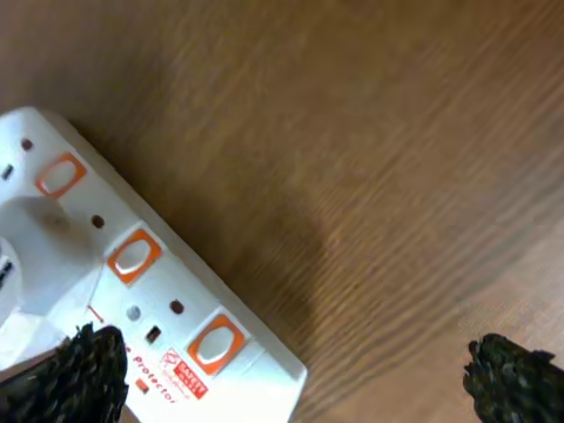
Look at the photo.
Do you have the white adapter block in sight? Write 1 for yes and 0 for no.
Answer:
1
